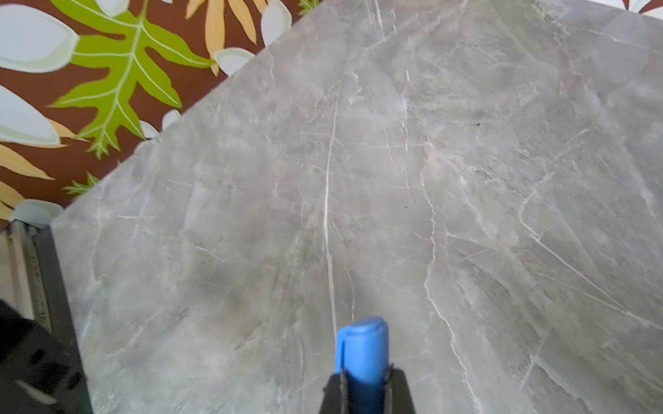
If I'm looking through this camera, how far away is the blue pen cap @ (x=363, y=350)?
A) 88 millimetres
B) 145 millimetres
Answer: A
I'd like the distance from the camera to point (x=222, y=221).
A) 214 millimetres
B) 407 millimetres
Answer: B
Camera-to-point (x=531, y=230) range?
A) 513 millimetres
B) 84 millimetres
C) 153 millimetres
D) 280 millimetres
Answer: D
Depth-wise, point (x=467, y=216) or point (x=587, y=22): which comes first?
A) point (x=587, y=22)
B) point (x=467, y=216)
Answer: B
